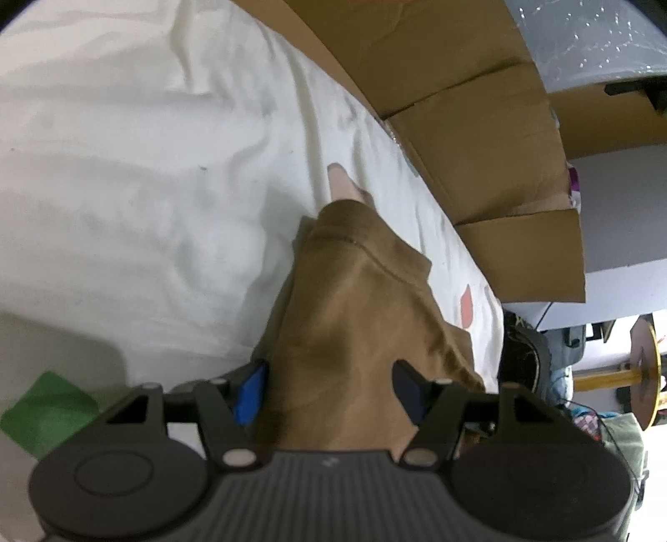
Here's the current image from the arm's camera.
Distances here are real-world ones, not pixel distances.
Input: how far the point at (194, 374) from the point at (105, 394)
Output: 4.1 centimeters.
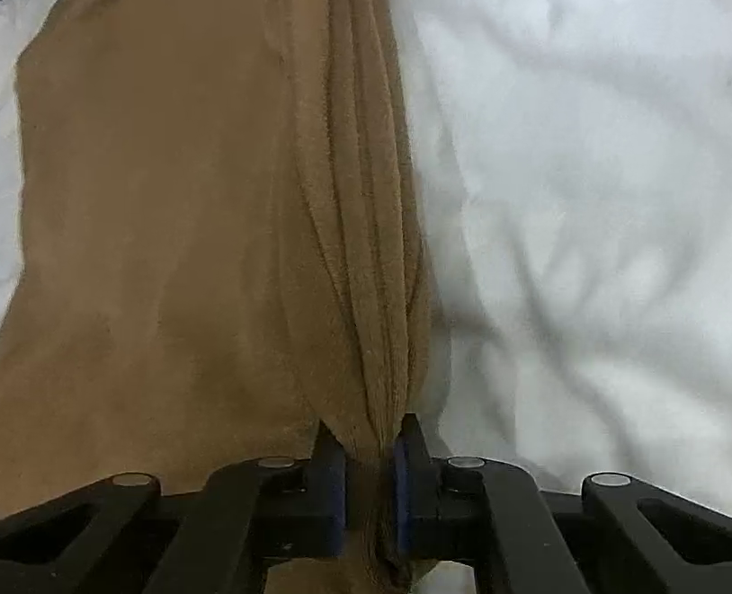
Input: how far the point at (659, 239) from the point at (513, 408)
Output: 5.9 centimeters.
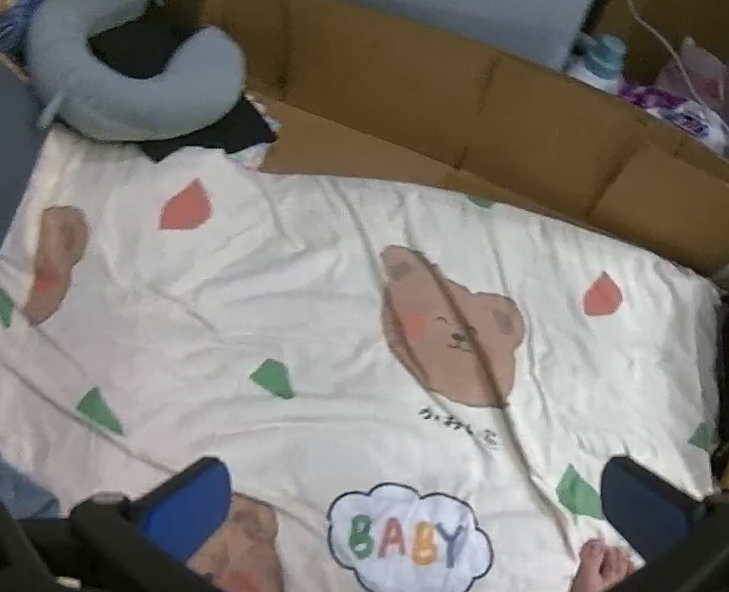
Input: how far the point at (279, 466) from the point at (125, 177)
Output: 40.7 centimeters.
